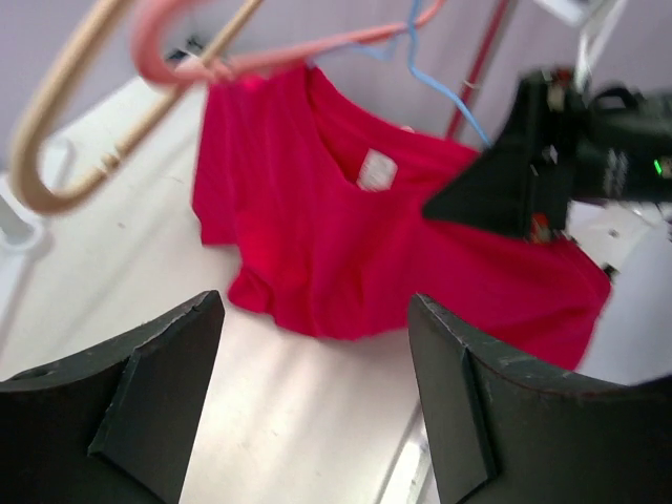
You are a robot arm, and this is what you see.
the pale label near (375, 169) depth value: 34 centimeters
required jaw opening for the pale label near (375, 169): 3 centimeters
